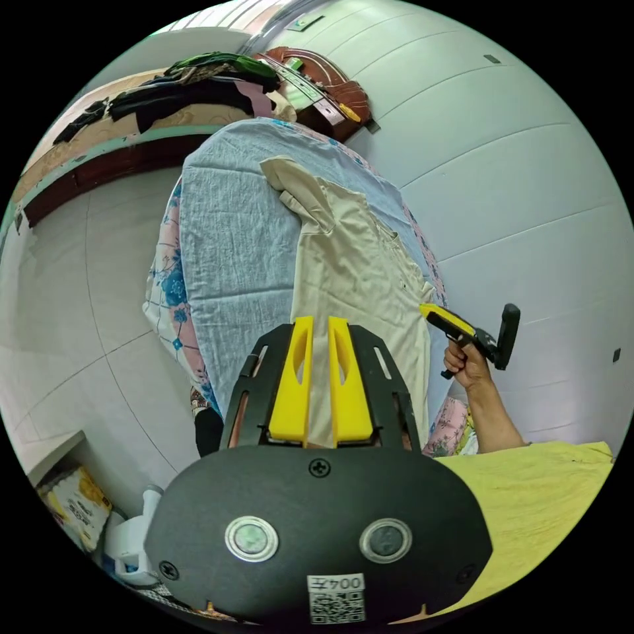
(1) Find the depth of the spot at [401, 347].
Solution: Looks like 24.6 inches.
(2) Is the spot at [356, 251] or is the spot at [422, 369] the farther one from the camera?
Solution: The spot at [422, 369] lies farther out.
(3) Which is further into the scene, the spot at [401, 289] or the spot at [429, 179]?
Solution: The farther one is the spot at [429, 179].
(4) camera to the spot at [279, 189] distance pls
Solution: Roughly 16.3 inches from the viewpoint.
